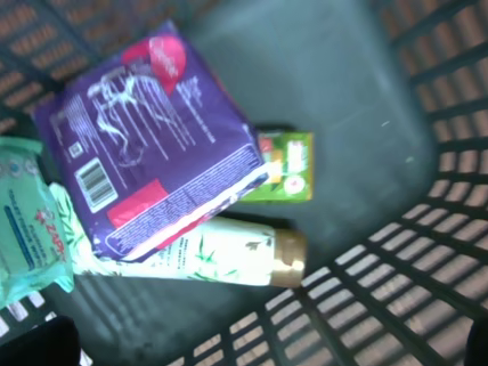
**Question:** Going by the picture from the wrist, should the gripper shift up or shift down to point at the purple Carefree pack?
(1) down
(2) up
**Answer:** (2) up

**Question:** Robot, how far are your fingertips from the green box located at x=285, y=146?
(1) 21 cm
(2) 43 cm
**Answer:** (1) 21 cm

**Question:** At what distance from the camera does the purple Carefree pack appear?
(1) 23 cm
(2) 11 cm
(3) 6 cm
(4) 3 cm
**Answer:** (1) 23 cm

**Question:** How far sideways must you move the gripper to be aligned with the purple Carefree pack?
(1) 7 cm left
(2) 7 cm right
**Answer:** (1) 7 cm left

